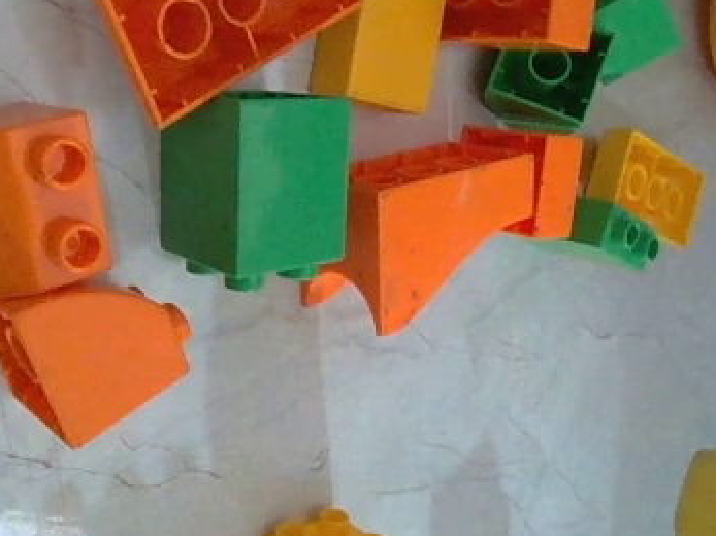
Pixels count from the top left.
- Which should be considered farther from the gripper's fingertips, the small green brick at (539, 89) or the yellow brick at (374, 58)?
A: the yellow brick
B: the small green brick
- B
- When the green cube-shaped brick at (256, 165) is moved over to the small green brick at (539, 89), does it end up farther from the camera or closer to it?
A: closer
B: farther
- B
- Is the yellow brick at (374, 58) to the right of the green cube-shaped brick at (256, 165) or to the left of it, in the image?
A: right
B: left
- A
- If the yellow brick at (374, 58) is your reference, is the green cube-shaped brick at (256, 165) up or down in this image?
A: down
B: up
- A
